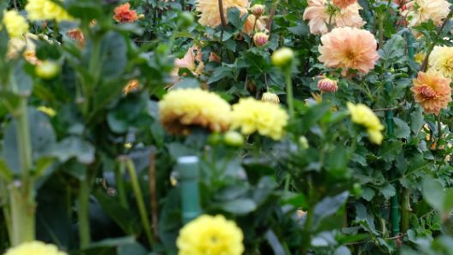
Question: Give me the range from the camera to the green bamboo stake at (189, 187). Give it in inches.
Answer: around 56.2 inches

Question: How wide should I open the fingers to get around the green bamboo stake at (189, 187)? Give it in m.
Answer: around 0.024 meters

